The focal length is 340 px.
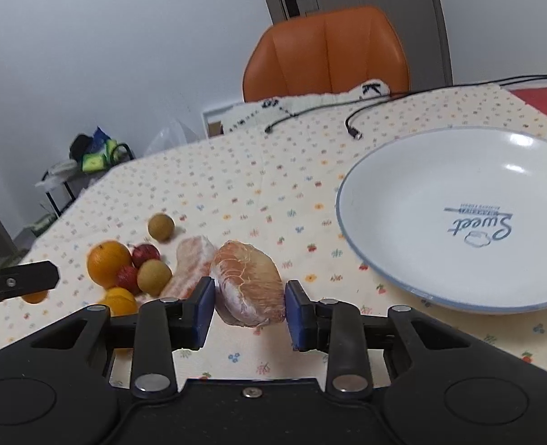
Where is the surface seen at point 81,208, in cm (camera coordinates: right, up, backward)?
(-29.4, 2.0, -45.8)

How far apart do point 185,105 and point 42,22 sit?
1095 millimetres

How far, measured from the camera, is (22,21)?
1.364m

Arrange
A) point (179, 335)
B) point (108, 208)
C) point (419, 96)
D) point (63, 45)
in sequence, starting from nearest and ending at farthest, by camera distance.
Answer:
point (179, 335) < point (108, 208) < point (419, 96) < point (63, 45)

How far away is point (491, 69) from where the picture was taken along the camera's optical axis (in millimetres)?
1083

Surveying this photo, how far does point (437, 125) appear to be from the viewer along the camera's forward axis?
0.364 m

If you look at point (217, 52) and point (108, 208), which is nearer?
point (108, 208)

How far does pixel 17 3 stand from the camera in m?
1.293

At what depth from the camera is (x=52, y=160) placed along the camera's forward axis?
6.271 ft

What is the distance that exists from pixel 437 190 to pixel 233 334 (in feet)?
0.631

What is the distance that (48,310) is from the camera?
26.2 centimetres

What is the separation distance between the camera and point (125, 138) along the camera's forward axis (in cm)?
182.3

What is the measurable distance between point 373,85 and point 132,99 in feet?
4.741

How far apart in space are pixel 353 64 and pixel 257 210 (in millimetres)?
676

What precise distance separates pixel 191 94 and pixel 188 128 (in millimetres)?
193

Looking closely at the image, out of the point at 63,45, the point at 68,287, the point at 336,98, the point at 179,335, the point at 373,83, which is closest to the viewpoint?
the point at 179,335

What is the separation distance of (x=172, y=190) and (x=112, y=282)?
0.176 m

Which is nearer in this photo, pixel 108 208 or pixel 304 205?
pixel 304 205

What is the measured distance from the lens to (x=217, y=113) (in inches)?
66.45

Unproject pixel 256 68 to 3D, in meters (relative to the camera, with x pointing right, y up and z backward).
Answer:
(-0.044, 0.436, -0.888)

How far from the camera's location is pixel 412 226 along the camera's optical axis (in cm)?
23.2

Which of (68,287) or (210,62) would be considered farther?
(210,62)

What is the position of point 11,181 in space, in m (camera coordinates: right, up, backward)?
(-2.025, 0.294, -2.021)
